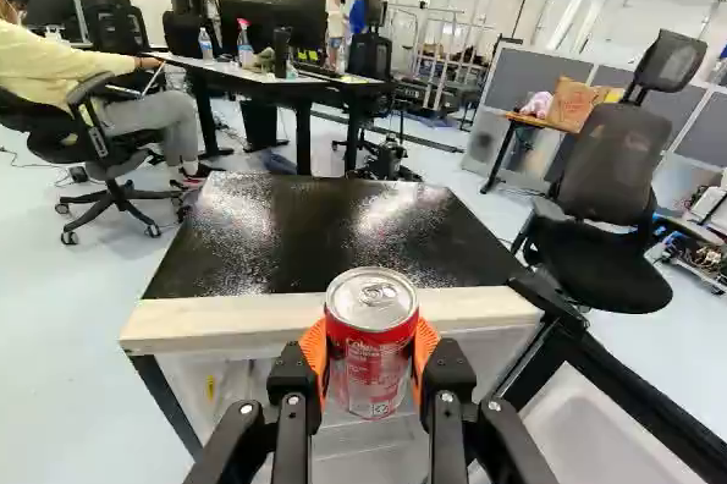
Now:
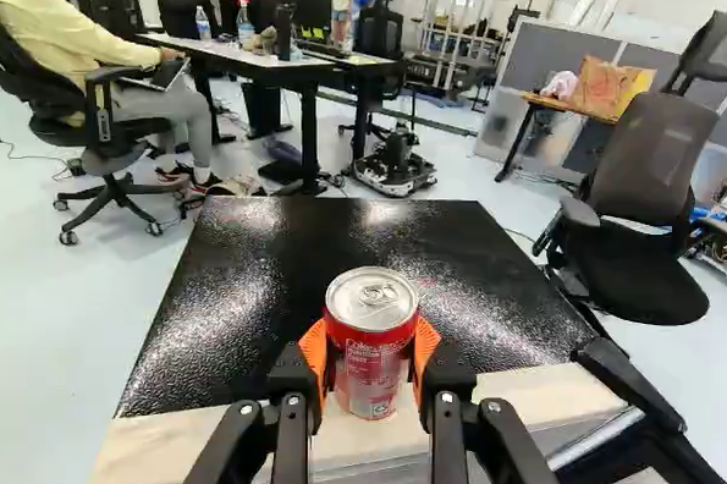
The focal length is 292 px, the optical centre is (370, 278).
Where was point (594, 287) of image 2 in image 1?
[565, 280]
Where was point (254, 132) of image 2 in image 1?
[251, 146]
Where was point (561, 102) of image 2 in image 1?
[539, 119]
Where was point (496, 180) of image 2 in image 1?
[482, 192]
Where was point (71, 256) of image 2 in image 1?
[71, 255]
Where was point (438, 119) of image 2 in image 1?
[427, 137]
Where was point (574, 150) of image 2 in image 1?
[554, 165]
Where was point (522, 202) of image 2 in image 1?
[506, 212]
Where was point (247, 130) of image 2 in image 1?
[244, 144]
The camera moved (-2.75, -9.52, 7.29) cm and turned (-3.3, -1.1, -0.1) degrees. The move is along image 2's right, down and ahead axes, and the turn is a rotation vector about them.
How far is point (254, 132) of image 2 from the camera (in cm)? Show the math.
Same point in image 1: (251, 146)
Lens distortion: small
Without the rotation = (251, 146) rotated by (3.3, 1.1, 0.1) degrees = (254, 126)
Disparity in y = 126 − 132 = -6 px, too small to triangulate
Depth by eye ≈ 303.8 cm
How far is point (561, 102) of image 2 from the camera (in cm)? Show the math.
Same point in image 1: (539, 119)
Lens distortion: small
Without the rotation = (539, 119) rotated by (3.3, 1.1, 0.1) degrees = (553, 95)
Disparity in x = 553 − 561 = -8 px, too small to triangulate
Depth by eye ≈ 233.6 cm
